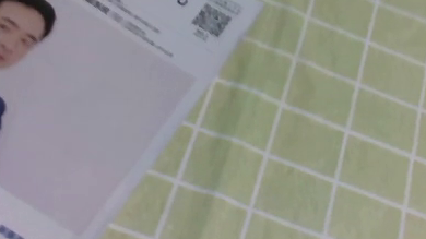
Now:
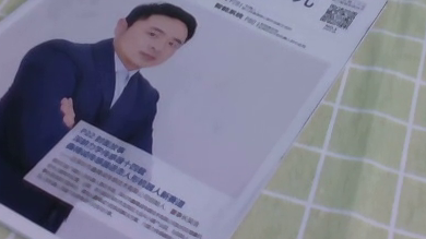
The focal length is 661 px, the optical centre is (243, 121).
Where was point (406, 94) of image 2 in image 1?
[268, 118]
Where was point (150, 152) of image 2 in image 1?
out of view
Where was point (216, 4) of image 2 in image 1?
out of view
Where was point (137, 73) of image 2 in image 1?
out of view
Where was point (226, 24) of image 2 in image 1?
[89, 19]
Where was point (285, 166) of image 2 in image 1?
[136, 198]
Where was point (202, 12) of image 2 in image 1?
[63, 2]
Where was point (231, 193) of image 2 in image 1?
[75, 229]
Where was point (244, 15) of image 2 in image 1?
[110, 10]
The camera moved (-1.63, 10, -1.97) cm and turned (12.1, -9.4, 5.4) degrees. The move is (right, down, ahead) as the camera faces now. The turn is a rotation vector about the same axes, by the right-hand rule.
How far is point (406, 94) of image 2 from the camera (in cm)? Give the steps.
In image 1: (268, 118)
Lens distortion: small
With the camera's turn undone = (268, 118) rotated by (-12.1, 9.4, -5.4) degrees = (387, 253)
Shift in y = 253 − 94 = 159 px
Pixels from centre = 253 − 121 = 132 px
Depth = (focal length × move down − pixels from centre × move ahead) ÷ shift = (661 × 10 − 132 × (-1.97)) ÷ 159 = (6610 − (-260.04)) ÷ 159 = 6870.04 ÷ 159 = 43.2 cm
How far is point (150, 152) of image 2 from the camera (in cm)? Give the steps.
In image 1: out of view, so can't triangulate
Depth by eye ≈ 38.5 cm
